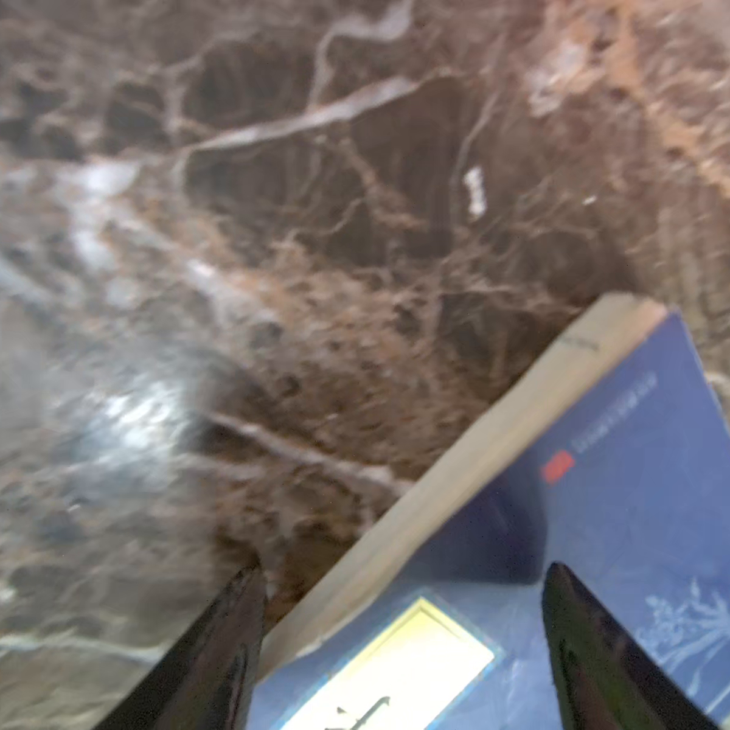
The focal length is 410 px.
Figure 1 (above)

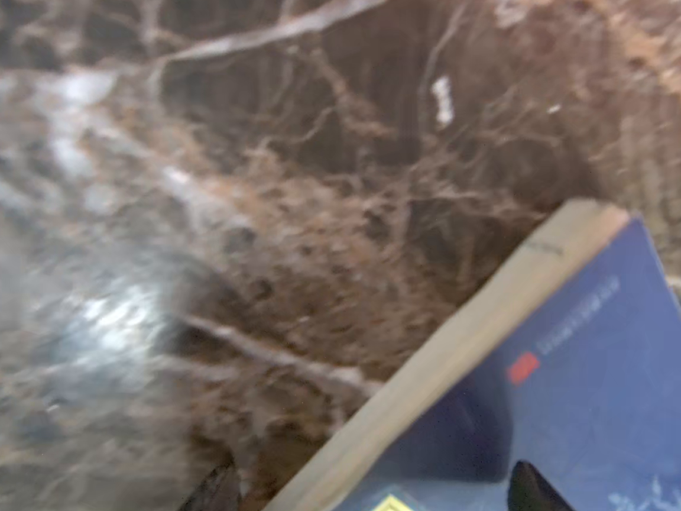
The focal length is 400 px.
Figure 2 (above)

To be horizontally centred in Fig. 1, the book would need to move left.
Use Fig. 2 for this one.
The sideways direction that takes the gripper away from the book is left.
